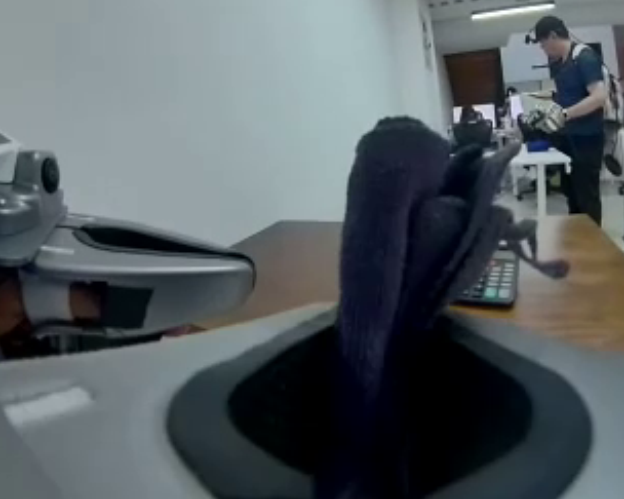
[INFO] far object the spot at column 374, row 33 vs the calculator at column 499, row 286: spot at column 374, row 33
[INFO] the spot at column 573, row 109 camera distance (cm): 118.3
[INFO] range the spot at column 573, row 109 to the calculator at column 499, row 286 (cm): 154.3
